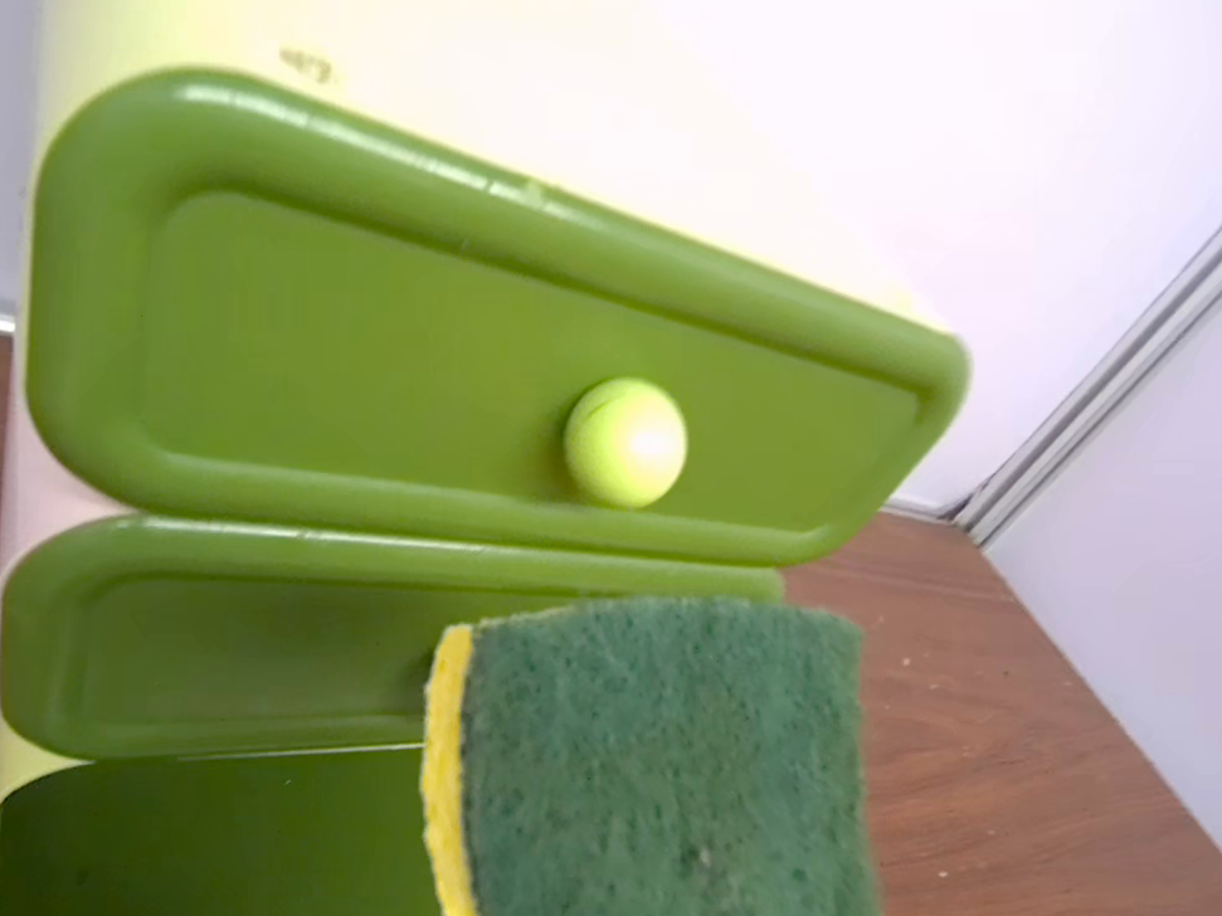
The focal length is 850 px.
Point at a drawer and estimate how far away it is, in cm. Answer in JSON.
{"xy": [334, 317], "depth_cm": 13.2}
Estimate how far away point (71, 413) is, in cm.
12.7
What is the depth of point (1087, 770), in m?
0.58
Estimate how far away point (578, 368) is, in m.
0.16
